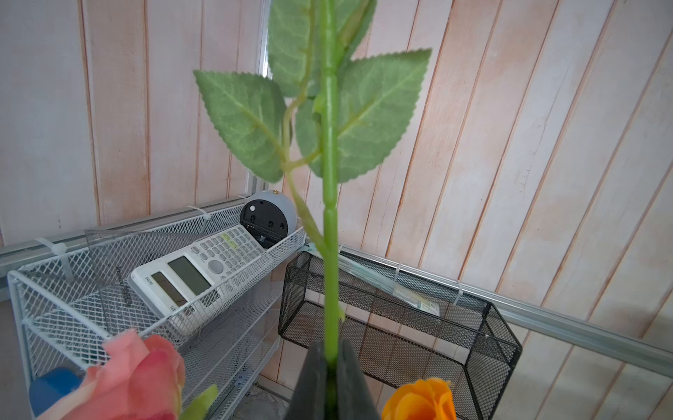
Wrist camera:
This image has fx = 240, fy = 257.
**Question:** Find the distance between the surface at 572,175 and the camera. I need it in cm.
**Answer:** 36.7 cm

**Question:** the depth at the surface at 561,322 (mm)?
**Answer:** 382 mm

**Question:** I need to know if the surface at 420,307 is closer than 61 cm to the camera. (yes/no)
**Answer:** Yes

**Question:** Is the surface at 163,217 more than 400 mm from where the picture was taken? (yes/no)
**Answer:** No

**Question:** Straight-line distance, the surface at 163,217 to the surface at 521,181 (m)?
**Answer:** 0.540 m

